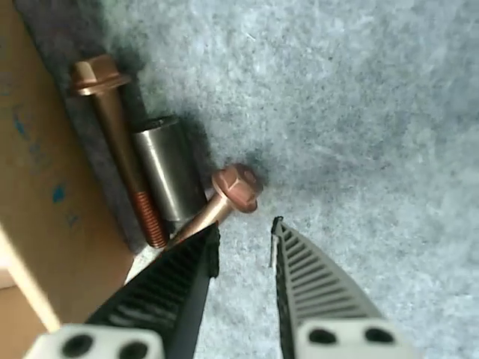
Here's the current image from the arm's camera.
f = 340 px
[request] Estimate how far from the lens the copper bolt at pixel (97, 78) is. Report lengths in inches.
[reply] It's 4.1 in away.
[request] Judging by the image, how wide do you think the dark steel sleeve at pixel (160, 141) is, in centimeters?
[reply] About 1.7 cm, judging by the image.
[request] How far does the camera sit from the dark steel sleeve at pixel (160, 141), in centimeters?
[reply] About 11.1 cm.
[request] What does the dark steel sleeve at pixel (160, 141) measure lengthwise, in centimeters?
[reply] Somewhere around 3.6 cm.
